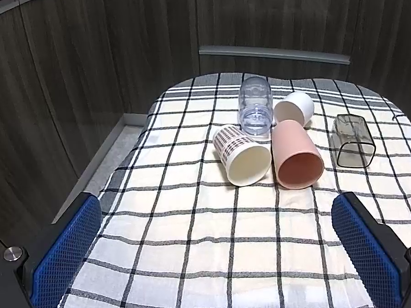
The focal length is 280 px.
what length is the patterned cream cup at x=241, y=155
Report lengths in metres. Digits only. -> 0.102
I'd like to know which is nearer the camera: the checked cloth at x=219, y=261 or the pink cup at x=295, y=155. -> checked cloth
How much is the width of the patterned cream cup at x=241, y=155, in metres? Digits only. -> 0.067
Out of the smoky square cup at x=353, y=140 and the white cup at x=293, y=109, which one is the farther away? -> white cup
